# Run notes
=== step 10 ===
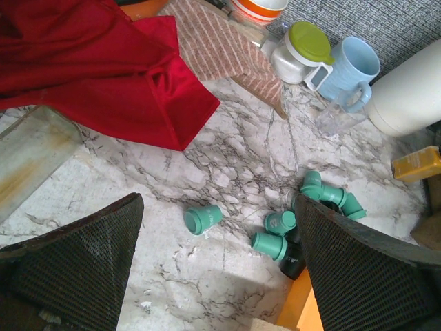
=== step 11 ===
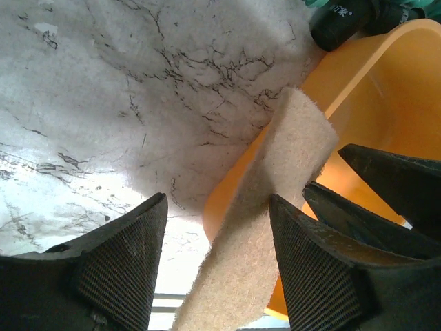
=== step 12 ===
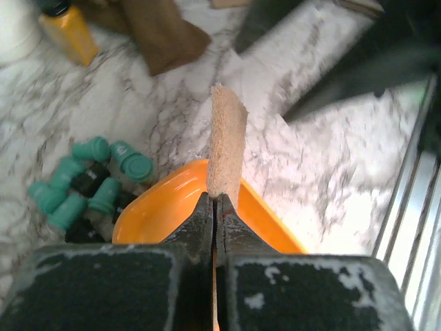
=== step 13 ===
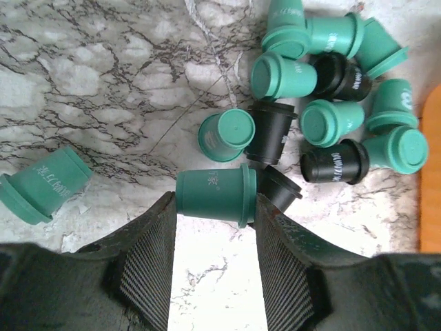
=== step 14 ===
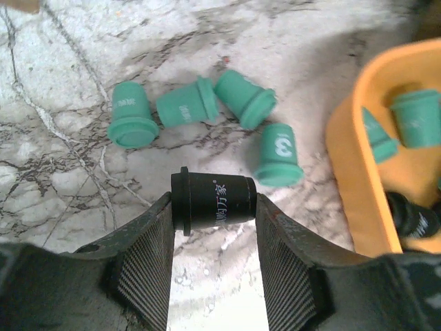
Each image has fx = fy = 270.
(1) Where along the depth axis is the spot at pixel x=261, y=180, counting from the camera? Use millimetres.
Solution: 196 mm.
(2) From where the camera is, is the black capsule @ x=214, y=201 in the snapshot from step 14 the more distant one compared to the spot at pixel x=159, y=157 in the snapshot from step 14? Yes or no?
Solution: No.
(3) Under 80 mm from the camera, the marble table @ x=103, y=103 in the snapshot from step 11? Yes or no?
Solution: No.
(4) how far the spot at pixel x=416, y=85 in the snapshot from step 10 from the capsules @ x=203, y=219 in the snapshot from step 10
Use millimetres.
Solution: 462 mm.
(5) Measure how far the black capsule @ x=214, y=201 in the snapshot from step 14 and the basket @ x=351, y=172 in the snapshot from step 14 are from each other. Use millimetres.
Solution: 106 mm.
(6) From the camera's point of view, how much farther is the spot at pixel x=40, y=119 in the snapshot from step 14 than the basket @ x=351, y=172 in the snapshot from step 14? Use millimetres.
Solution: 30 mm.
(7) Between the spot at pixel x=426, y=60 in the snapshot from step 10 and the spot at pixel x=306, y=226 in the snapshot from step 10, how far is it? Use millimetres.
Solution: 520 mm.
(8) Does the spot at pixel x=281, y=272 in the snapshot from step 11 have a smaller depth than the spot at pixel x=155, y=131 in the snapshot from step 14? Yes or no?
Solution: Yes.
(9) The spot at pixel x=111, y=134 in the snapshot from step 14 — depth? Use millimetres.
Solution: 191 mm.
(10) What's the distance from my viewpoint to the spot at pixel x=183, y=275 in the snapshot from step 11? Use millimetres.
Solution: 258 mm.
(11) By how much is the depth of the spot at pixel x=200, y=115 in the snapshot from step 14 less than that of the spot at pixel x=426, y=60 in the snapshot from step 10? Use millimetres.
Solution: 273 mm.
